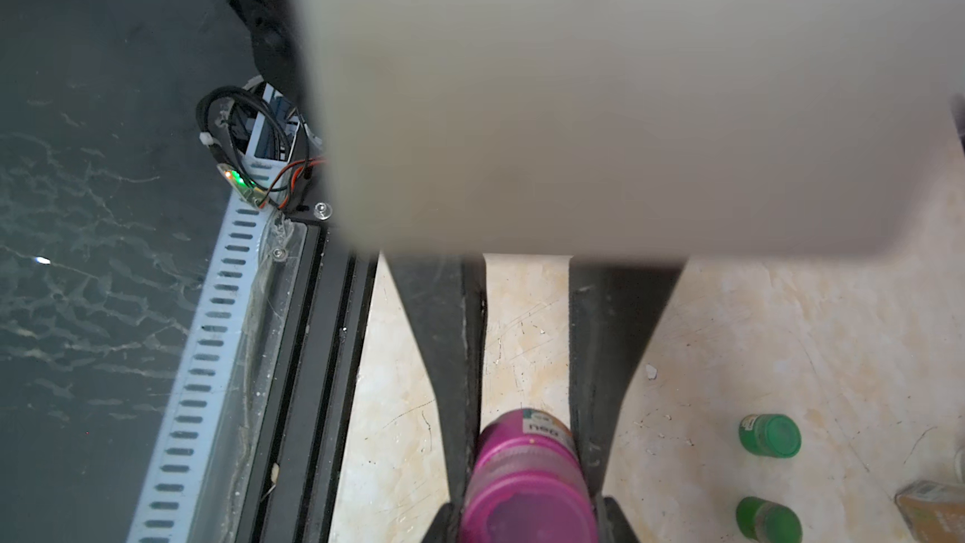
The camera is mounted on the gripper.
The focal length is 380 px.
In image coordinates, the gripper lies on the following side of the green jar at <768, 433>: left.
In this photo, the way the magenta paint jar at <526, 540> must go, left or right, to reach the green jar at <768, 433> is right.
toward the green jar at <768, 433>, the camera-relative depth direction for the magenta paint jar at <526, 540>: farther
